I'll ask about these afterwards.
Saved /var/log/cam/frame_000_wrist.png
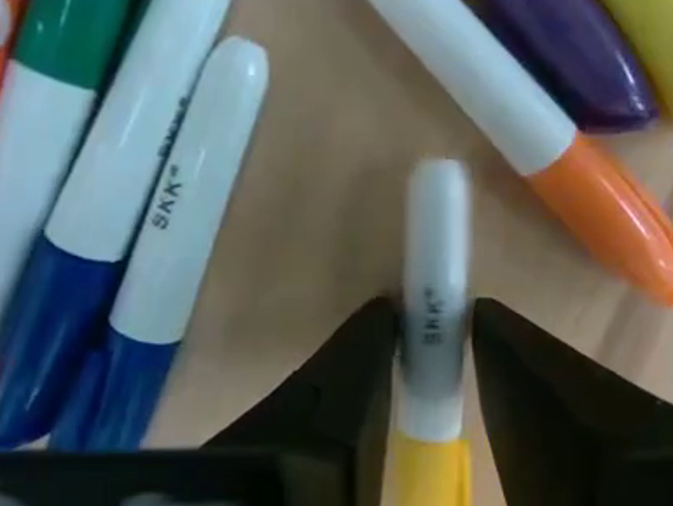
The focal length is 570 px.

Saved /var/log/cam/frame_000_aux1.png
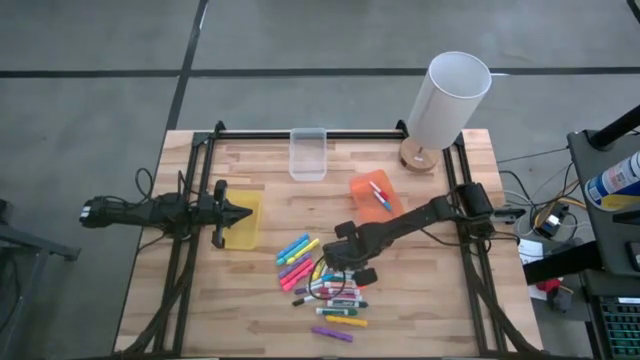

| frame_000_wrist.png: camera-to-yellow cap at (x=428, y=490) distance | 11.0 cm |
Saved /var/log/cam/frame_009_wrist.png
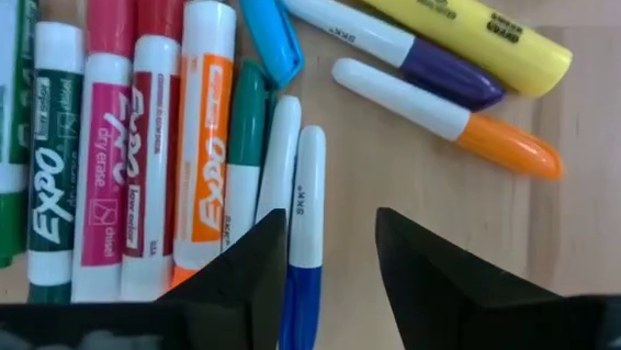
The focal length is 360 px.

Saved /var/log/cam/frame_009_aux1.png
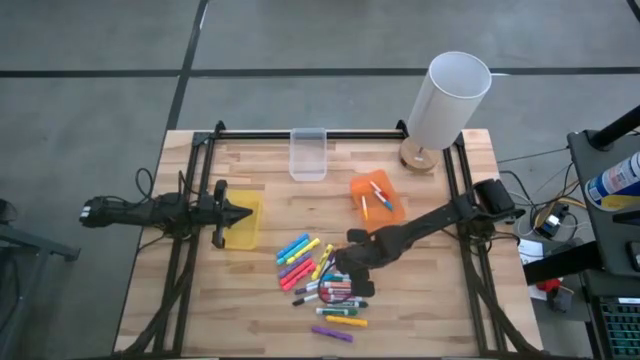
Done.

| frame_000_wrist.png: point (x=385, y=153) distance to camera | 10.1 cm |
